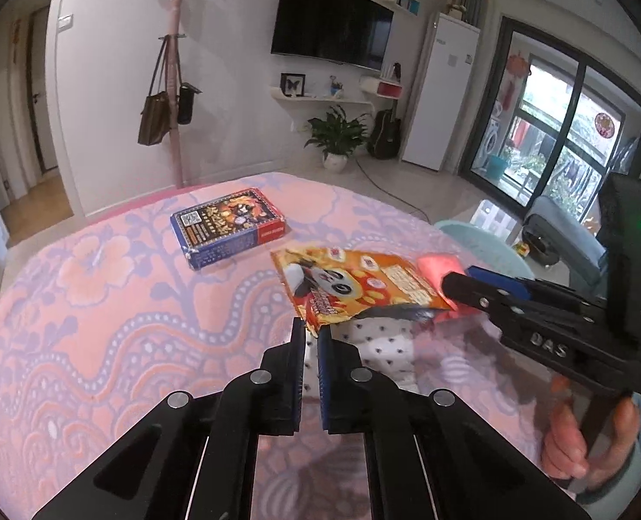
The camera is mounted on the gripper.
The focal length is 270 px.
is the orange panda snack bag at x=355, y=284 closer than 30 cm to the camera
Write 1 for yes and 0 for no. 1
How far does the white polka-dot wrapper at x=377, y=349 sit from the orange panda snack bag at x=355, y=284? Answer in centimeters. 4.9 cm
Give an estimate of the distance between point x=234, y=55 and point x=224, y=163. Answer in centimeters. 72.9 cm
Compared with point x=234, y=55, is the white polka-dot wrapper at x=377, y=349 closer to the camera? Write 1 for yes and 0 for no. 1
